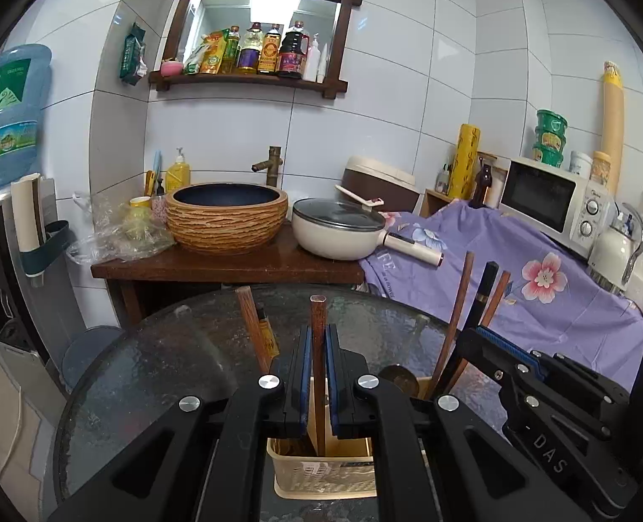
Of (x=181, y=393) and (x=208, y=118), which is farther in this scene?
(x=208, y=118)

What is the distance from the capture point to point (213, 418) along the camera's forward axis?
2.62 inches

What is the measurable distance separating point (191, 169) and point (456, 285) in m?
1.021

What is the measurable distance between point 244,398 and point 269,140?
1.010m

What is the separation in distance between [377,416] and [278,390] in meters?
0.032

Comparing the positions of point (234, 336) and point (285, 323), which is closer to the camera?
point (234, 336)

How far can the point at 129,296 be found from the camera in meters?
0.592

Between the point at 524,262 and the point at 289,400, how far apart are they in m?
0.875

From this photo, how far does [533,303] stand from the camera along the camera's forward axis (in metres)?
0.564

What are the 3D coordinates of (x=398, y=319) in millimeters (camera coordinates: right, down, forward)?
(167, 126, 534)

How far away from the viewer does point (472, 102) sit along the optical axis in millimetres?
988

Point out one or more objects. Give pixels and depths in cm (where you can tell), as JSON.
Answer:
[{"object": "upright brown wooden chopstick", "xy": [318, 319], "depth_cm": 12.3}, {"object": "cream lidded pan", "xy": [341, 231], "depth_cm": 66.6}, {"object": "wooden counter", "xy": [219, 269], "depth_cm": 60.9}, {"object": "microwave", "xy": [552, 201]}, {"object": "woven-look basin", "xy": [228, 216], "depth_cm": 59.3}, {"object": "round glass table", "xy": [160, 361]}]

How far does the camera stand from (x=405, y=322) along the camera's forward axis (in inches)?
20.79

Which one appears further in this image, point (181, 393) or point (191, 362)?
point (191, 362)

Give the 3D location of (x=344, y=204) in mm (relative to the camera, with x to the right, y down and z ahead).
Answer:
(74, -184, 830)

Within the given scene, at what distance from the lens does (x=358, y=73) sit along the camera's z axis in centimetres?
86.1

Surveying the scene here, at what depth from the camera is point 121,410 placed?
228 millimetres

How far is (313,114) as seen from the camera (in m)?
0.911
